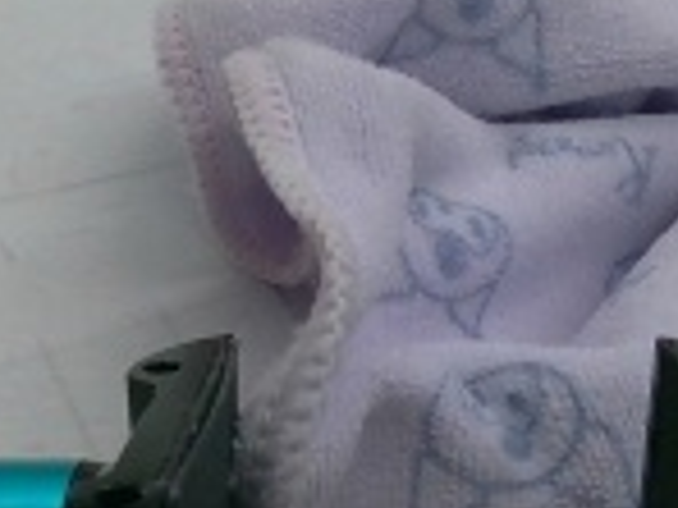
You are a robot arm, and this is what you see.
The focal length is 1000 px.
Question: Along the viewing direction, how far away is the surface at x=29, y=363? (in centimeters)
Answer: about 14.7 centimeters

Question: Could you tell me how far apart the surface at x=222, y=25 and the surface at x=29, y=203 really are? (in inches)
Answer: about 1.8 inches

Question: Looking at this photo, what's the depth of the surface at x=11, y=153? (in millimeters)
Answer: about 177 millimeters

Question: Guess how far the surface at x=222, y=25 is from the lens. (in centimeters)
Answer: about 15.6 centimeters

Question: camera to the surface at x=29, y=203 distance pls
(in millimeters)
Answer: about 169 millimeters

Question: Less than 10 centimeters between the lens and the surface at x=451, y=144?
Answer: no

